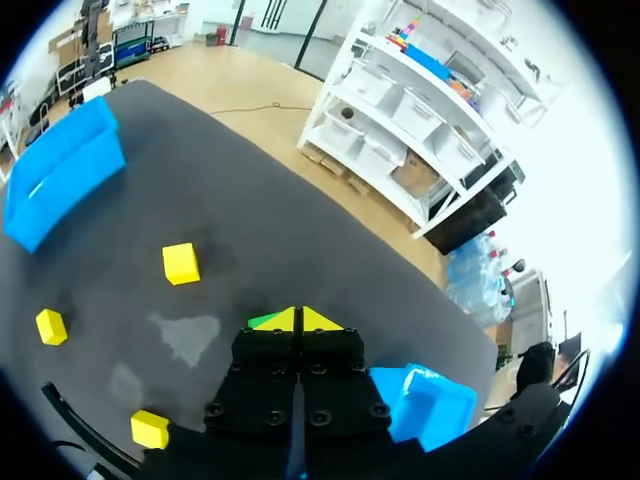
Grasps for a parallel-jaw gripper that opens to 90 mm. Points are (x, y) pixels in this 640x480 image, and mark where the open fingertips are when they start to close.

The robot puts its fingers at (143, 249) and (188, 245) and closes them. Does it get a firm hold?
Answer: No

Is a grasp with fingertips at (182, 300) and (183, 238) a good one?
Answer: Yes

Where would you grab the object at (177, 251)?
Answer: [[159, 272], [207, 263]]

